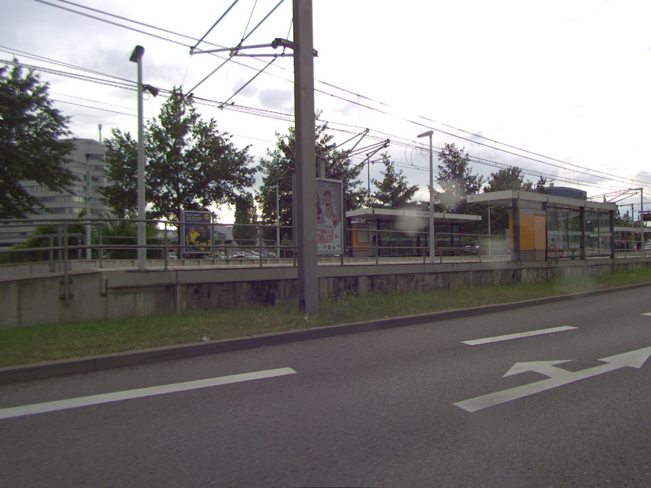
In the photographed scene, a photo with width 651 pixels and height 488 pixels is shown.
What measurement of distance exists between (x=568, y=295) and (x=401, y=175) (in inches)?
1404

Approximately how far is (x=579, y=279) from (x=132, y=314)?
48.7ft

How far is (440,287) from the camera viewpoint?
11.5 m

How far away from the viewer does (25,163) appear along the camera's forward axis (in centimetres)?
2369

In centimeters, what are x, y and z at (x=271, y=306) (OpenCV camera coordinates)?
(-109, 121, 812)

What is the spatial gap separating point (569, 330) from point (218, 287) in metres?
6.74

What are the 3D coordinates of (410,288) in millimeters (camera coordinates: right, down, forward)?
(2417, 1201, 11286)

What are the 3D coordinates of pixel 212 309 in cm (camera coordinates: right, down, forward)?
(-210, 118, 755)

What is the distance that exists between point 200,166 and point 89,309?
23.2 m

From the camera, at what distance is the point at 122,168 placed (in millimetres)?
28426

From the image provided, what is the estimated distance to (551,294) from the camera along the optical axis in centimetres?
1144

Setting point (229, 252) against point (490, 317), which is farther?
point (229, 252)

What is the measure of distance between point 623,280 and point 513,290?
737cm

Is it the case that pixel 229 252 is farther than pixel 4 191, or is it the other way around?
pixel 4 191

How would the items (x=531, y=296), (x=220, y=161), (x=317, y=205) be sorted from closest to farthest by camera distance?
(x=317, y=205) < (x=531, y=296) < (x=220, y=161)

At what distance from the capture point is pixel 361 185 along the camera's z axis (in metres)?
37.5

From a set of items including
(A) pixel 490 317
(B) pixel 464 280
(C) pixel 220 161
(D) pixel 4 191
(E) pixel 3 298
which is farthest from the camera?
(C) pixel 220 161

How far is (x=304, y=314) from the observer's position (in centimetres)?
733

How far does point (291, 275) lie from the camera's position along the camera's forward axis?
935 cm

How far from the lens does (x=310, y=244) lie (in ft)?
26.5

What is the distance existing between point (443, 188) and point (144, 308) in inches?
1914

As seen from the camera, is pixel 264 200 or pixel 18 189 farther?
pixel 264 200

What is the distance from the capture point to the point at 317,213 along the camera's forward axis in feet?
32.8
